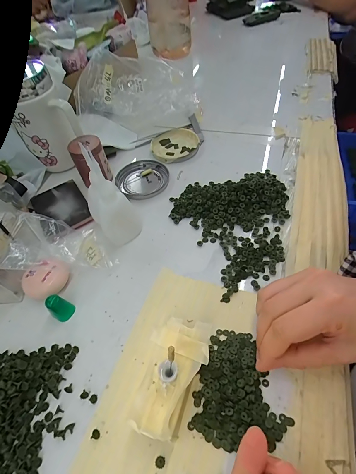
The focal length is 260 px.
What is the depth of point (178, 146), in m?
0.434
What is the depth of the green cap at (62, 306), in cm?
26.9
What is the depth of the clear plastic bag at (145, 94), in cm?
47.2
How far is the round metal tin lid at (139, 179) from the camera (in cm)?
39.8
